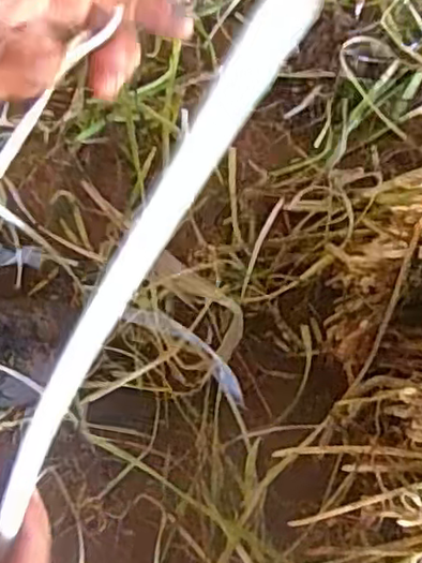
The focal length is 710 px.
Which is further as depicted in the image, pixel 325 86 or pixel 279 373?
pixel 325 86

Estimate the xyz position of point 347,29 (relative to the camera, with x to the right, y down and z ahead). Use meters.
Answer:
(0.137, -0.254, 0.747)

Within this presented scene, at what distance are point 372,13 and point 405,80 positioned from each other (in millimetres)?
88

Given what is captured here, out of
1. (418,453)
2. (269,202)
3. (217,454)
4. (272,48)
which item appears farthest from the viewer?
(269,202)

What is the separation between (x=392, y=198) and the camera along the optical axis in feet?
2.195

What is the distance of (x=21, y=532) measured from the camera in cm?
23.1

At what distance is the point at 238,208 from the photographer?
0.673 meters

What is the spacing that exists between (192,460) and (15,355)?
173 millimetres

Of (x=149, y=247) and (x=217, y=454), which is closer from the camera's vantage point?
(x=149, y=247)

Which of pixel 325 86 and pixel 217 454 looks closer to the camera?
pixel 217 454

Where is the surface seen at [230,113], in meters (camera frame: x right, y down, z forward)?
(0.005, -0.048, 0.207)

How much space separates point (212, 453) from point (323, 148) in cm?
30.7

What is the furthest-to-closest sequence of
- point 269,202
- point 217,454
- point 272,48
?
point 269,202, point 217,454, point 272,48

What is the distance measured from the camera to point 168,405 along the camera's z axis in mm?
606

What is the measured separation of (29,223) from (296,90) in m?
0.294

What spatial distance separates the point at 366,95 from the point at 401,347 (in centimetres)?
32.5

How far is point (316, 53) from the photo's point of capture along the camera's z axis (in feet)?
2.393

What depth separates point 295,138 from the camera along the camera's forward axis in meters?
0.700

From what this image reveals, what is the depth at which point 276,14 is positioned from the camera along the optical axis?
0.647ft

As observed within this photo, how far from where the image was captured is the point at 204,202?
676 millimetres

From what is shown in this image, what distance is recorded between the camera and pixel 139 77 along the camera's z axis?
0.725m

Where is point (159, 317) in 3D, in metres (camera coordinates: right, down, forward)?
(-0.046, 0.033, 0.624)

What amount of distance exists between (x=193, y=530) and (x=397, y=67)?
1.605 ft
